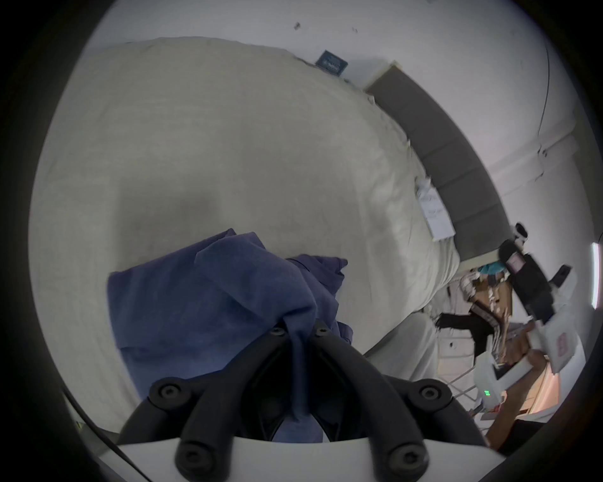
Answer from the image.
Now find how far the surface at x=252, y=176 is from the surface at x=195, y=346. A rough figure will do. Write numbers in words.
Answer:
twenty-two centimetres
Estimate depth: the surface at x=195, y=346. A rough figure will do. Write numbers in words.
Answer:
thirteen centimetres
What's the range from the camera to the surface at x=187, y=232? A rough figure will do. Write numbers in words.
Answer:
seventeen centimetres
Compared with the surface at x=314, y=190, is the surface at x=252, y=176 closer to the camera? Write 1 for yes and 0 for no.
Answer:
1
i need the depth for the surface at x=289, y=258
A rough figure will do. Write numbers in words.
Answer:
twenty-two centimetres
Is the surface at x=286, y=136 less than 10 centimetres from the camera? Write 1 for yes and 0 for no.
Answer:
0
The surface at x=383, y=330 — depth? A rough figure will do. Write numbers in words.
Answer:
twenty-nine centimetres
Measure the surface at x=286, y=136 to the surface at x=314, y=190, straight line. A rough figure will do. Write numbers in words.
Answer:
twelve centimetres
